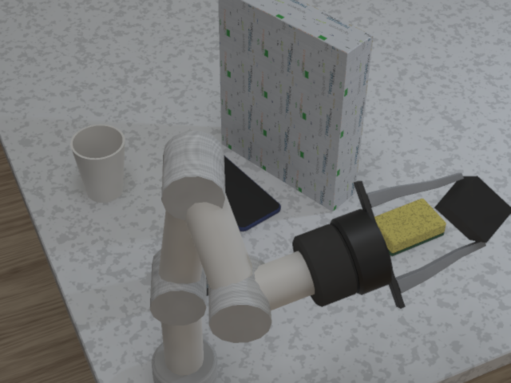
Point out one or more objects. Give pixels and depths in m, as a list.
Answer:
- box (294, 93): 1.233 m

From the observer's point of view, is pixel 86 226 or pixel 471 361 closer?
pixel 471 361

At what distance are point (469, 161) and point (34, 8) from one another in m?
0.837

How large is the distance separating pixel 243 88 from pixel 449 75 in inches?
16.76

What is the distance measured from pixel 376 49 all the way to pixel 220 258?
2.735 ft

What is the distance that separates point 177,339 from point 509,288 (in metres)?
0.464

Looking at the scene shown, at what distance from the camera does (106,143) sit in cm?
132.0

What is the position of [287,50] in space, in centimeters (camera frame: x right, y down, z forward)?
(4.2, -18.3, 119.5)

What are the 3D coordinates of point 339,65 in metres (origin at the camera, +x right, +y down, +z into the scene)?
(0.105, -0.157, 1.143)

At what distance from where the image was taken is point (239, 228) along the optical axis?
128.0cm

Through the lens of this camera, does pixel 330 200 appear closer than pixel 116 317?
No

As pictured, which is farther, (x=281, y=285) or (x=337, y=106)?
(x=337, y=106)

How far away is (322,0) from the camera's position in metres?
1.713

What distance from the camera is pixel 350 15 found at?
1.677 meters

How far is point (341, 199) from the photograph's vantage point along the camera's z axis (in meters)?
1.316

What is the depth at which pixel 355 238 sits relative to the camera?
0.877 metres

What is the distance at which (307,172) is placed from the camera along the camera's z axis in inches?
51.37

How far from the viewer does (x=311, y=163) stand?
1.288m
